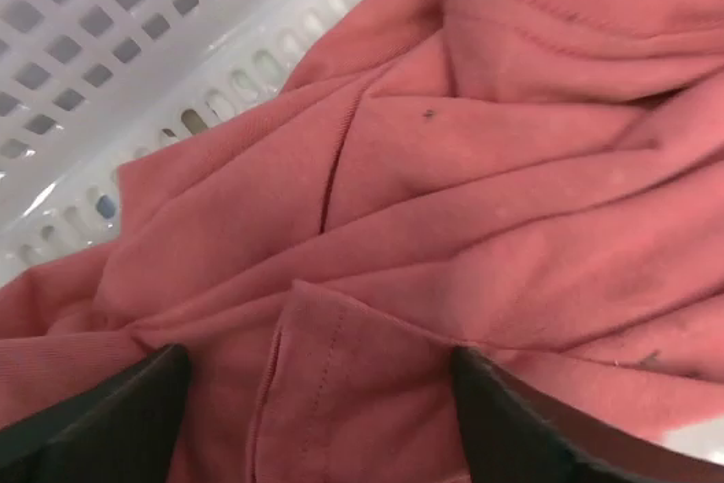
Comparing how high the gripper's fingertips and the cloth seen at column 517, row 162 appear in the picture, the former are lower.
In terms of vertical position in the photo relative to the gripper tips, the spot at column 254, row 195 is further up.
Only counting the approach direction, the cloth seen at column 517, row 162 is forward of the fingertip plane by 32 mm.
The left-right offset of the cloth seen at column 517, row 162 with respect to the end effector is 53 mm right.
